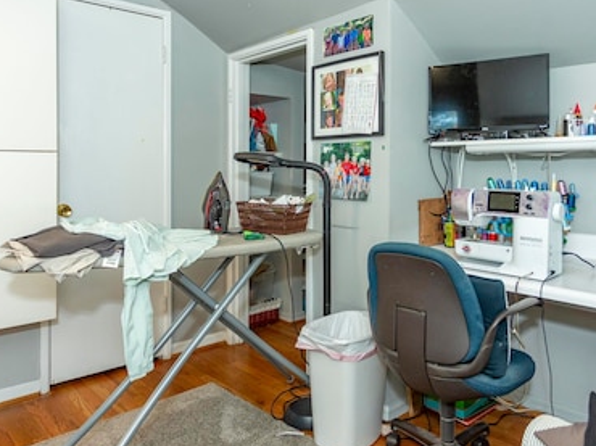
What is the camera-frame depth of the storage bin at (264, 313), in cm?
369.3
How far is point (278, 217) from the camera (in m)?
2.207
